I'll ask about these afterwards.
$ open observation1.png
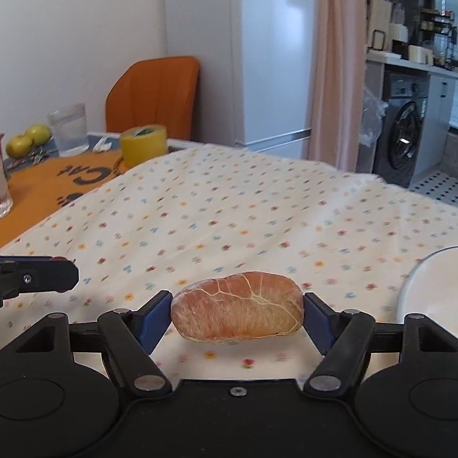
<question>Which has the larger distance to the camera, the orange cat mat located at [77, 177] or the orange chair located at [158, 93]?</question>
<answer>orange chair</answer>
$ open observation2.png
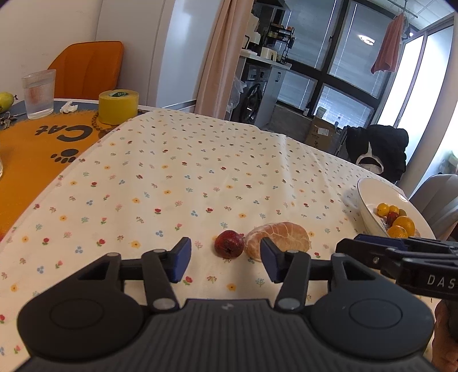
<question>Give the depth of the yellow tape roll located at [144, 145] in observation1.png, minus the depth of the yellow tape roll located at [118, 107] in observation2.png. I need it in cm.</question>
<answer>13</answer>
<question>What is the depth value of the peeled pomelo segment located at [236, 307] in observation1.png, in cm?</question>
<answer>13</answer>
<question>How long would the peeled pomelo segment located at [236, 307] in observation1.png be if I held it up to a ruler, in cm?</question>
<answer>6</answer>
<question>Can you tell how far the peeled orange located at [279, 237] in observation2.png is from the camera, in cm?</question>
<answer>19</answer>
